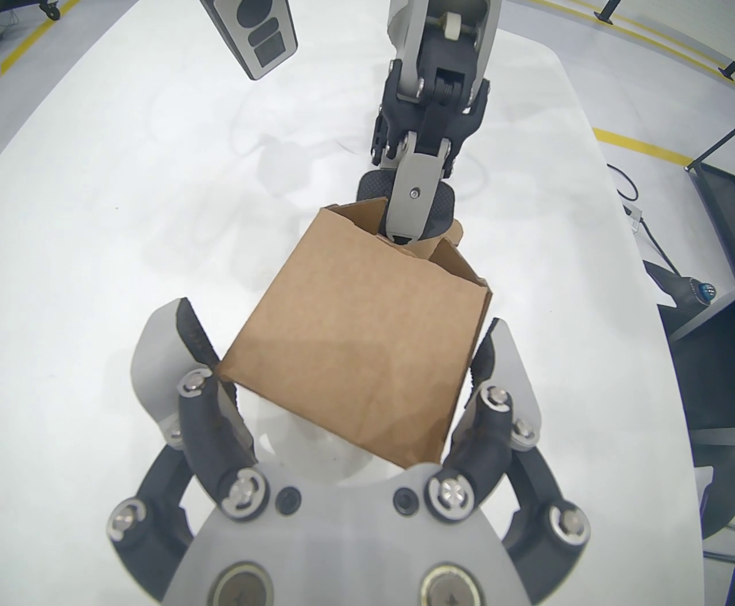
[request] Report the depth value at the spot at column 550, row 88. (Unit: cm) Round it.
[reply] Roughly 35 centimeters
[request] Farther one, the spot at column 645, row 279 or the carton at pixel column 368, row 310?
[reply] The spot at column 645, row 279
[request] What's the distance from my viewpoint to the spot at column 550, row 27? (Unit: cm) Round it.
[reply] Roughly 168 centimeters
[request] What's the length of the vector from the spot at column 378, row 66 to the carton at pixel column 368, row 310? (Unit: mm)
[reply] Roughly 336 millimeters
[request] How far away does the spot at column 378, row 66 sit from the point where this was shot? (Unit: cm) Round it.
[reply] Roughly 30 centimeters
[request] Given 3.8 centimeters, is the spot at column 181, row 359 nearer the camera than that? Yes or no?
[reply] No
